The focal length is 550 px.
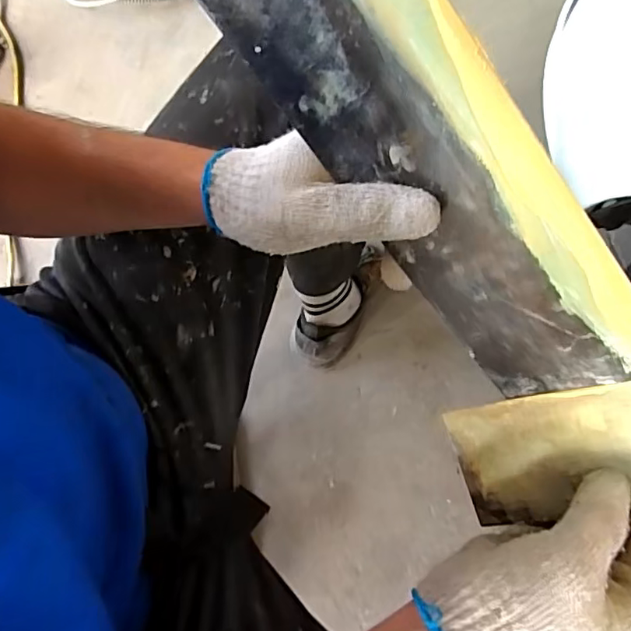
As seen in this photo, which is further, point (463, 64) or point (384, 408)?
point (384, 408)

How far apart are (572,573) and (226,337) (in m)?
0.297

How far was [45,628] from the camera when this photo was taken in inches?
10.32

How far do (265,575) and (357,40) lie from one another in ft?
1.318

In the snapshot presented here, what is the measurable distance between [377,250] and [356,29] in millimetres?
617

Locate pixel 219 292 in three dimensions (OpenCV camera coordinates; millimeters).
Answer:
(-76, -22, 448)

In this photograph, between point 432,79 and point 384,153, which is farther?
point 384,153

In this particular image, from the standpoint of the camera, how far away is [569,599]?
256 mm

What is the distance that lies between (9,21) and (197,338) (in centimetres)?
100.3

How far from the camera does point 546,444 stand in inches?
12.04

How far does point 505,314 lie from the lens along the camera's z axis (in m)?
0.271

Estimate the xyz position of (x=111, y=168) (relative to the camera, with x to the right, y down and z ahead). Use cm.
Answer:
(-11.6, -8.6, 31.2)

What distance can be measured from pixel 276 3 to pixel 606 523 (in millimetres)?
283

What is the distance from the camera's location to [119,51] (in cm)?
105.5

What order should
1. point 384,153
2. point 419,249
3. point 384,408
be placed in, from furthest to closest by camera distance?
point 384,408 → point 419,249 → point 384,153

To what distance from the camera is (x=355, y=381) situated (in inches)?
32.71

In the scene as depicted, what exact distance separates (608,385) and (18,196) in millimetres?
367

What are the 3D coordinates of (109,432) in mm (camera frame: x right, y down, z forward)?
(-123, 68, 353)

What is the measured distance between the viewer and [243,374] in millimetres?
483

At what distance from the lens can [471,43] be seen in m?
0.196

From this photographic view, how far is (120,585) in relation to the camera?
340 mm

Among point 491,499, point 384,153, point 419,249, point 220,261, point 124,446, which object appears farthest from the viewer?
point 220,261
